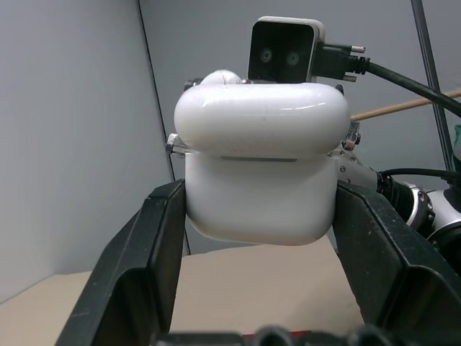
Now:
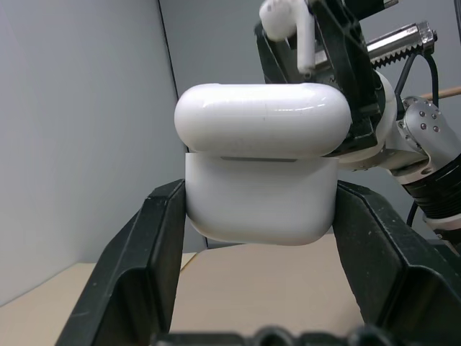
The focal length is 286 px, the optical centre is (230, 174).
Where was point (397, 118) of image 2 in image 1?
hidden
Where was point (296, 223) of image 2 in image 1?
moved
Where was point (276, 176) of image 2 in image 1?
moved
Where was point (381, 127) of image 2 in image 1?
hidden
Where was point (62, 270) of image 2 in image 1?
[39, 282]
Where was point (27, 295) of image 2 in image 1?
[0, 308]
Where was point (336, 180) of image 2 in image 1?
on the gripper
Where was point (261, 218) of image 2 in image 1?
moved
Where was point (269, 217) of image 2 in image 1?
moved
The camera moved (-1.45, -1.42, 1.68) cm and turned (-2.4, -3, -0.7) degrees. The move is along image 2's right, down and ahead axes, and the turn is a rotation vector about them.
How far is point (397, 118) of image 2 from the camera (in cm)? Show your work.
Match in image 1: hidden, so can't triangulate
Depth by eye ≈ 23.1 cm
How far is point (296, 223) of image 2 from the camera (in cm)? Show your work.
Match in image 1: it moved, so can't triangulate
Depth by eye ≈ 8.8 cm
